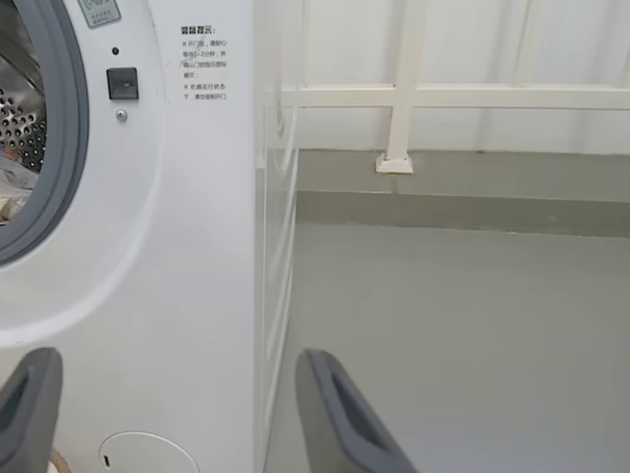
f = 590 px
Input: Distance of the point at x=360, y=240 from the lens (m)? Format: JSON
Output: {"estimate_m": 1.170}
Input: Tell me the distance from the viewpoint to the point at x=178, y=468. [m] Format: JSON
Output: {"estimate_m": 0.540}
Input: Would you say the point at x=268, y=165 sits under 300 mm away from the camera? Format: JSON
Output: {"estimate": false}
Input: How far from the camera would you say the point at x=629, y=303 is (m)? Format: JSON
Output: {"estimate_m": 1.024}
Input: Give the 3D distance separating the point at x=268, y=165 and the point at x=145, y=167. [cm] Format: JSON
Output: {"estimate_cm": 9.0}
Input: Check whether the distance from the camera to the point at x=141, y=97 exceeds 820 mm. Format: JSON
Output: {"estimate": false}
